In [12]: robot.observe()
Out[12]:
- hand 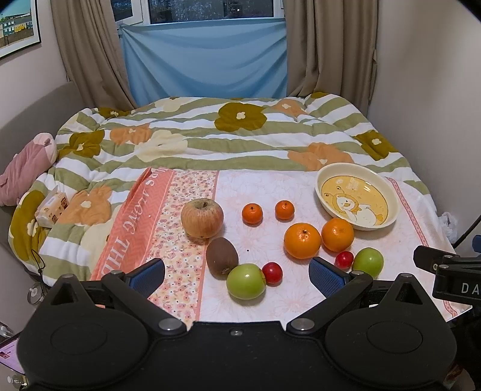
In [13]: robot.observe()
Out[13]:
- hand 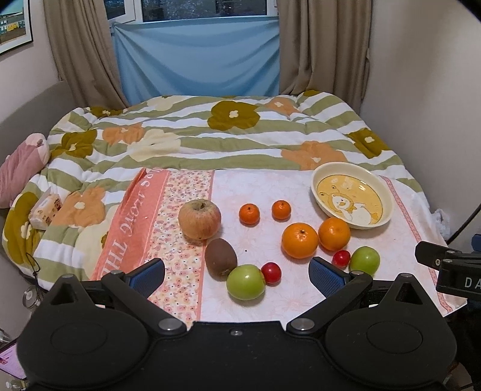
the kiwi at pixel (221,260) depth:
13in
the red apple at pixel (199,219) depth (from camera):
14in
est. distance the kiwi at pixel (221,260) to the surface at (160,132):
34in
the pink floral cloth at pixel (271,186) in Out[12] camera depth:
19in
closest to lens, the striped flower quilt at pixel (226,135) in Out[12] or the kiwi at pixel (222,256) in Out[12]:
The kiwi
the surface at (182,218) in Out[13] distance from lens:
14in
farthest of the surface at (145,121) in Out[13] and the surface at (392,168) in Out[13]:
The surface at (145,121) in Out[13]
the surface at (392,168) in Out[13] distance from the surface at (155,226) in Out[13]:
35in
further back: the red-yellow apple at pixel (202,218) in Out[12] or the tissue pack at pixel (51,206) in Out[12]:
The tissue pack
